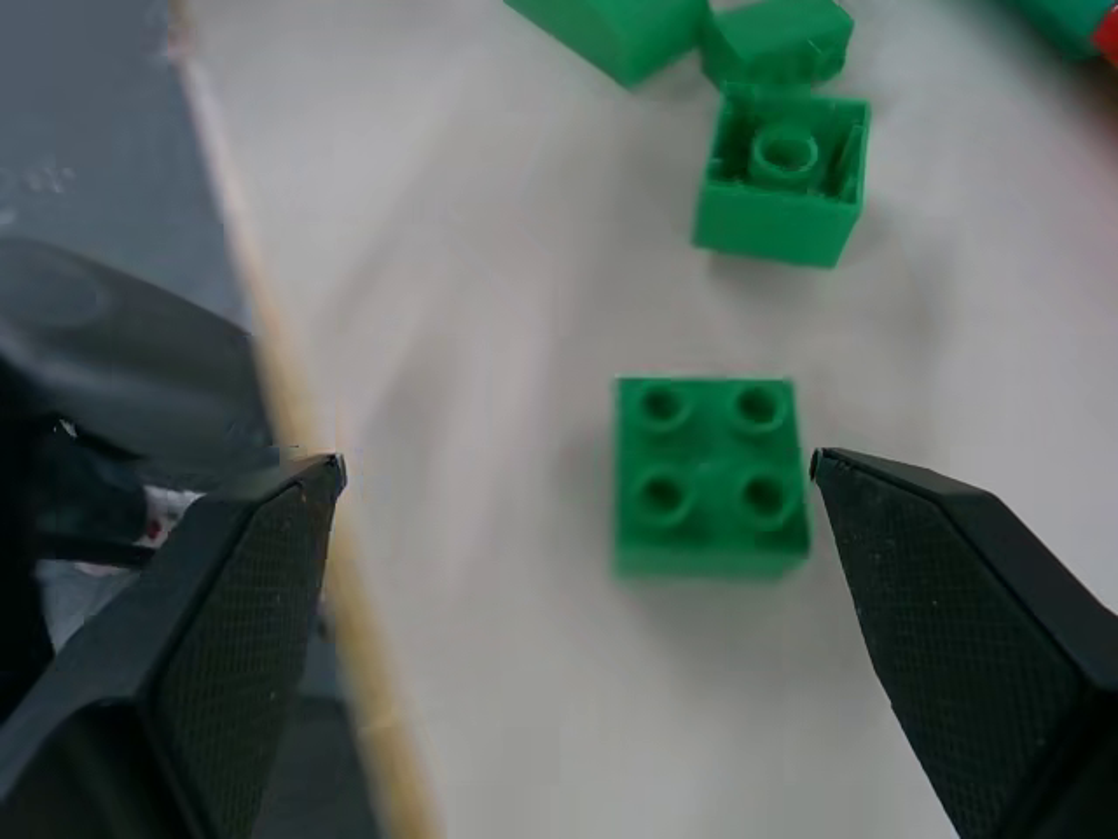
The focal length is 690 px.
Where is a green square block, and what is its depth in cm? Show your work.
Location: (708, 493)
Edge pixels: (712, 380), (712, 575)
Span in the image = 575 - 380 = 195 px
True span ≈ 3.3 cm
Distance = focal length * true span / span in the image = 690 * 3.3 / 195 = 11.7 cm
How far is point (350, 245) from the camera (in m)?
0.16
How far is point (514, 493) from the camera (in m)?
0.13
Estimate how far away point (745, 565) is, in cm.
11.1
